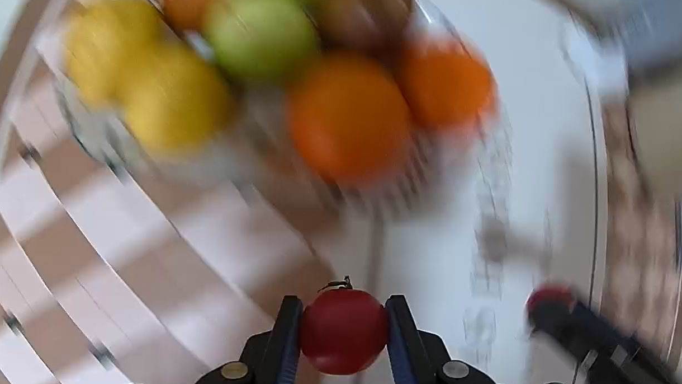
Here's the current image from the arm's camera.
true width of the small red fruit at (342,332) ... 3.0 centimetres
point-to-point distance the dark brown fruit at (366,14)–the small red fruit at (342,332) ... 15.1 centimetres
